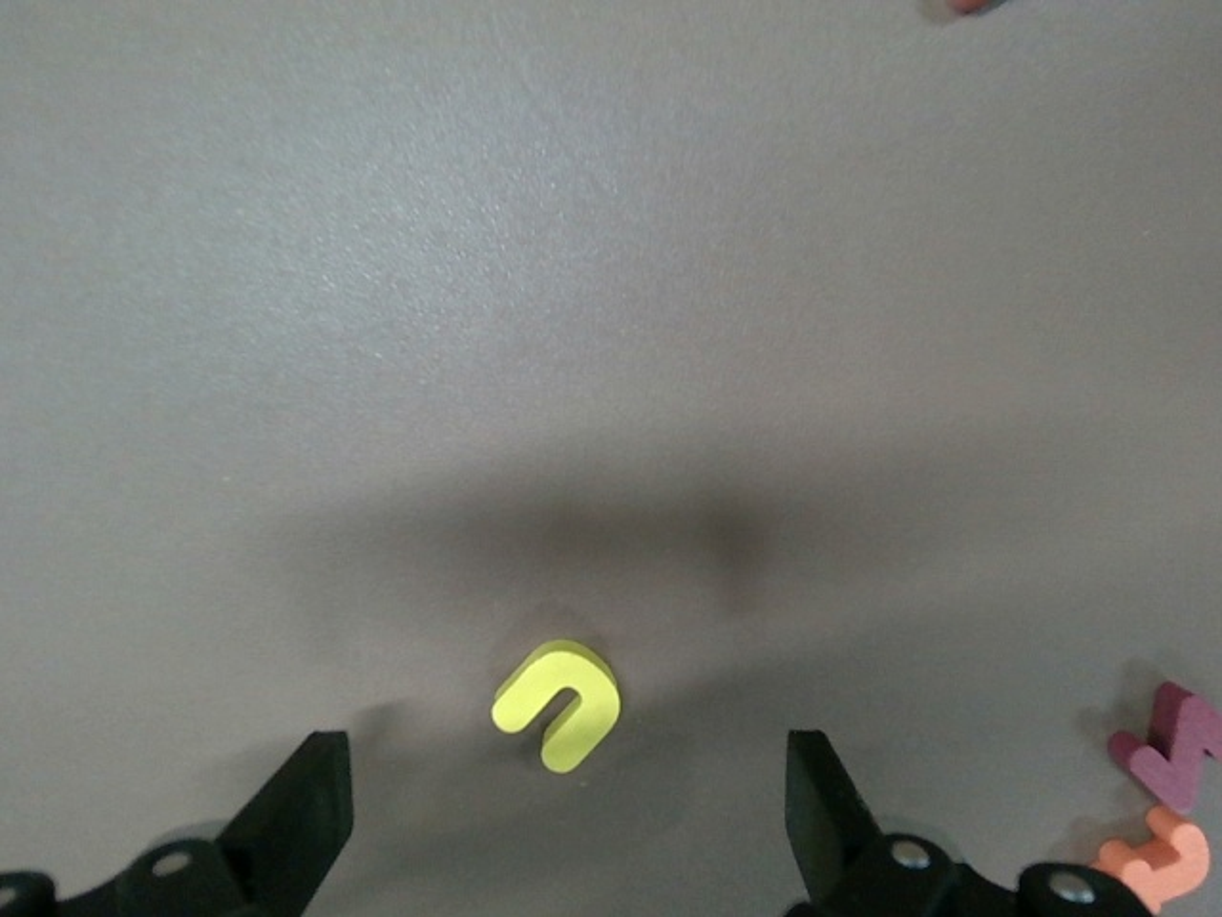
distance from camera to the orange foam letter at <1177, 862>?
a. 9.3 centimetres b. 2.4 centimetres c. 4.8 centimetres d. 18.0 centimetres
d

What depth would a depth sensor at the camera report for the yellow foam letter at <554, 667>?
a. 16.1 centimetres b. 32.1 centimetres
a

